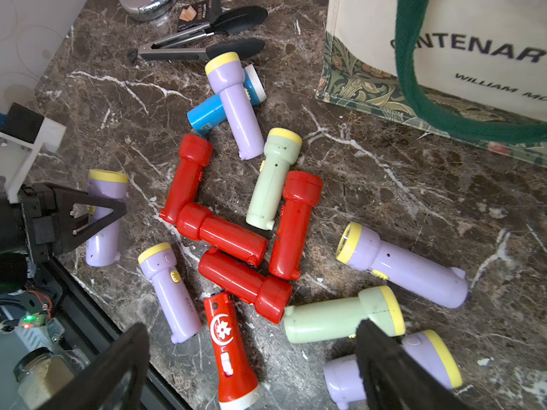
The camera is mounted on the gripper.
Q: A tool is carried from the lilac flashlight at (x=156, y=259) straight over to the red flashlight at (x=302, y=191). Does it head left or right in the picture? Answer in JSON.
A: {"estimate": "right"}
Q: Which direction should the blue flashlight at (x=206, y=115) be nudged, left or right, to bring it sideways toward the red flashlight at (x=302, y=191) in the picture? Answer in JSON.
A: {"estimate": "right"}
Q: Claim one: the pale green flashlight at (x=283, y=141) sits left of the lilac flashlight at (x=156, y=259). Claim two: the pale green flashlight at (x=283, y=141) sits right of the lilac flashlight at (x=156, y=259). Which claim is true, the first claim or the second claim? Answer in JSON.
A: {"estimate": "the second claim"}
